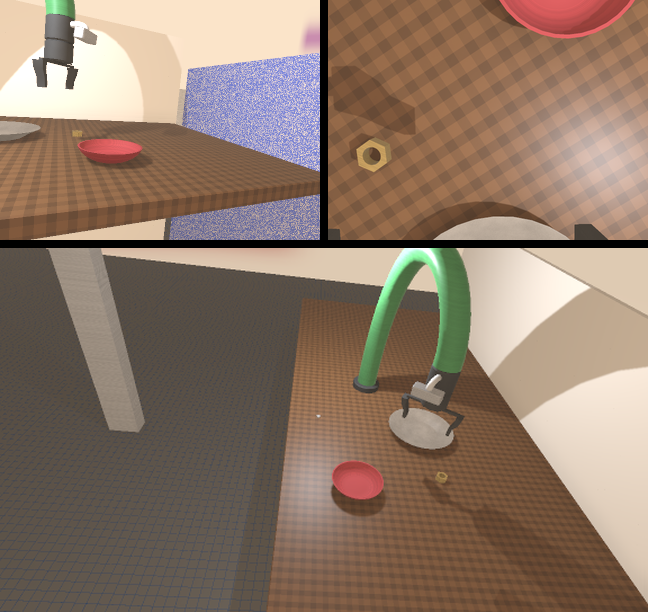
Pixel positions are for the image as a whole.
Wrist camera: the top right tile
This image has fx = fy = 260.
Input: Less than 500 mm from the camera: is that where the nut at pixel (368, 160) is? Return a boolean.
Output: true
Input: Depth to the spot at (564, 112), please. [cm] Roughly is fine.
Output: Roughly 24 cm.
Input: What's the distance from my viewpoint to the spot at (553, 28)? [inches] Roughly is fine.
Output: Somewhere near 9 in.
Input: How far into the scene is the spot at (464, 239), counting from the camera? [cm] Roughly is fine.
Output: Looks like 24 cm.
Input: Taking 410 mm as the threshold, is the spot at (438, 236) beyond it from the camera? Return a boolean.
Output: false
